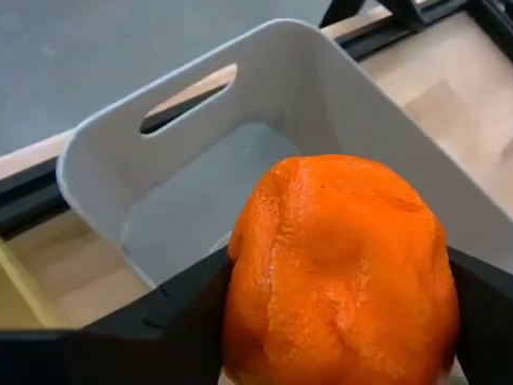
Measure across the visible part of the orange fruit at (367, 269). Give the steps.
True span: about 5.3 cm
Opposite edges: (232, 269), (450, 269)
Apparent span = 450 - 232 = 218 px
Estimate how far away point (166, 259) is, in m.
0.185
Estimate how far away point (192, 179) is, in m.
0.205
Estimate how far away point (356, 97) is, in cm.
18.7
